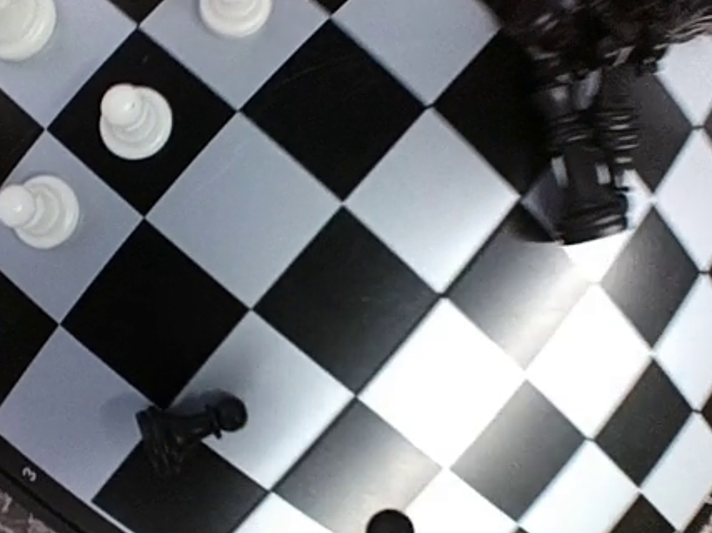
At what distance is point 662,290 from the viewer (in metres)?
0.15

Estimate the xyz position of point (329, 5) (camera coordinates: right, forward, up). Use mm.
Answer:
(-6, 126, 61)

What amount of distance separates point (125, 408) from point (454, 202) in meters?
0.09

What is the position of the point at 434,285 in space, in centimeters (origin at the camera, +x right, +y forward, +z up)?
(1.9, 13.6, -0.5)

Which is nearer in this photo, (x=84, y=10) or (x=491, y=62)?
(x=84, y=10)

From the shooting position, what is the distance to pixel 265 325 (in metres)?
0.13

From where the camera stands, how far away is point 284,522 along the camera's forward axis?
13.2 cm

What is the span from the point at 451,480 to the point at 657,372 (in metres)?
0.07

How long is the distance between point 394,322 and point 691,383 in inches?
4.02

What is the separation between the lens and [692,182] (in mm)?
152

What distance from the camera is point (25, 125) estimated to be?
0.11 m

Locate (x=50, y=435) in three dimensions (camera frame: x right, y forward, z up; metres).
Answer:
(-0.072, 0.118, -0.040)

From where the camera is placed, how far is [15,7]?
99 mm

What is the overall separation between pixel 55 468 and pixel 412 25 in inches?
5.42

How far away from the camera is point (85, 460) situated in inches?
4.74

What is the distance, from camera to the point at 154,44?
11.8 centimetres

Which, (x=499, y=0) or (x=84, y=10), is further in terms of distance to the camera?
(x=499, y=0)

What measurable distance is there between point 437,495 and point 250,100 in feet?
0.35

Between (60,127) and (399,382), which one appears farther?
(399,382)

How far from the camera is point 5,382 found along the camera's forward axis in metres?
0.12

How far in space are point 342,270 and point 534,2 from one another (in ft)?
0.26
